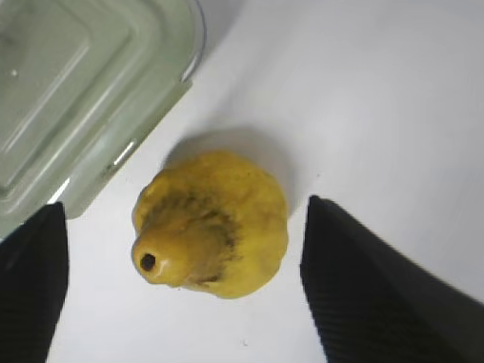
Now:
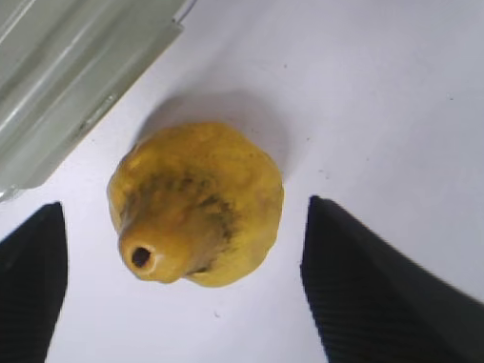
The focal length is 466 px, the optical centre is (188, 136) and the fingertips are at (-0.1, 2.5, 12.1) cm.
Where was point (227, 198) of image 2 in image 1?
[227, 211]
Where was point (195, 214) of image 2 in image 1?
[197, 225]
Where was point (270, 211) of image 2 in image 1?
[272, 222]
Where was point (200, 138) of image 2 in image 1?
[204, 164]
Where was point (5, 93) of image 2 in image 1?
[48, 141]
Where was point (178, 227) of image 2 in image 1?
[179, 234]
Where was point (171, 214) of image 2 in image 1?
[174, 226]
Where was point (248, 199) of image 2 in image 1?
[247, 211]
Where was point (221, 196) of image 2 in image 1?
[221, 210]
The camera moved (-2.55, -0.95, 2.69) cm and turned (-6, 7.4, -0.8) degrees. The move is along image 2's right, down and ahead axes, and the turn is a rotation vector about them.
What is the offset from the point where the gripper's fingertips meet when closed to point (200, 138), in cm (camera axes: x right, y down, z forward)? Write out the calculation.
Match in image 1: (204, 164)
Lens distortion: small
Corrected for the turn = (204, 164) rotated by (6, -7.4, 0.8) degrees = (144, 115)
Shift in x = 144 - 200 = -56 px
Pixels from centre = 144 - 188 = -44 px
Depth = (focal length * move right - pixels from centre * move ahead) / shift = (466 * (-2.55) - (-44) * 2.69) / (-56) = (-1188.3 - (-118.36)) / (-56) = -1069.94 / (-56) = 19.1 cm
Right of the camera = (x - centre x) * depth / focal length = (200 - 188) * 19.1 / 466 = 0.5 cm
Down from the camera = (y - centre y) * depth / focal length = (138 - 136) * 19.1 / 466 = 0.1 cm
Offset = (right, down, depth) - fingertips = (0.5, 0.1, 19.1) - (-0.1, 2.5, 12.1) = (0.6, -2.4, 7.0) cm
Between the fingers? no
